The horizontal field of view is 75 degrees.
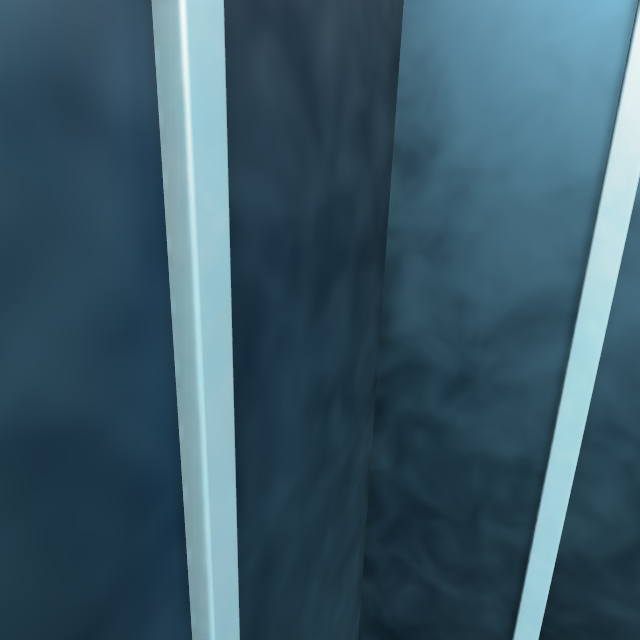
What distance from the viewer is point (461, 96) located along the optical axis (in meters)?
0.31

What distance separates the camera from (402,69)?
12.89 inches

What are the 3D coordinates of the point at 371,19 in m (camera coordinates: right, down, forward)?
(0.033, -0.192, 0.268)

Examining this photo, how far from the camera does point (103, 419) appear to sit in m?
0.13

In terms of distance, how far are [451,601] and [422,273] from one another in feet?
1.07

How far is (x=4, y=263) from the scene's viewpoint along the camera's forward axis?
0.10 m

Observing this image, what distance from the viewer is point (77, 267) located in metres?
0.12

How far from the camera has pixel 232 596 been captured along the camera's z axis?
0.628ft

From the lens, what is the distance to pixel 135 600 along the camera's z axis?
0.15 meters

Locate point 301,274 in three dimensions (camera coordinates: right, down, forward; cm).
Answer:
(-1.0, -2.5, 23.2)

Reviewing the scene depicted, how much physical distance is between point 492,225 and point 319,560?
293 millimetres

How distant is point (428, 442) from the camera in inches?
15.28

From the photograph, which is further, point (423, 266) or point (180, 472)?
point (423, 266)

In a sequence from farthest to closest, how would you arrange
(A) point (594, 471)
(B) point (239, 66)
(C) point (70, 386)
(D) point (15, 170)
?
1. (A) point (594, 471)
2. (B) point (239, 66)
3. (C) point (70, 386)
4. (D) point (15, 170)

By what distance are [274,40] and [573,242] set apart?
0.806ft

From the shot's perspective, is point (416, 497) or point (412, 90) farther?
point (416, 497)

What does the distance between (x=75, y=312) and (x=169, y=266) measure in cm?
3.6

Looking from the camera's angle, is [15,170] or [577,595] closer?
[15,170]

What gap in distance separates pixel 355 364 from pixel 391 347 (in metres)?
0.06

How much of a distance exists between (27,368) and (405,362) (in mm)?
314

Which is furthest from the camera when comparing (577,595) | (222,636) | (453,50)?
(577,595)

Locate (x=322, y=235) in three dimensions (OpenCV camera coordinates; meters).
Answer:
(0.001, -0.050, 0.249)

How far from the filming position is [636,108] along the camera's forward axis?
10.52 inches
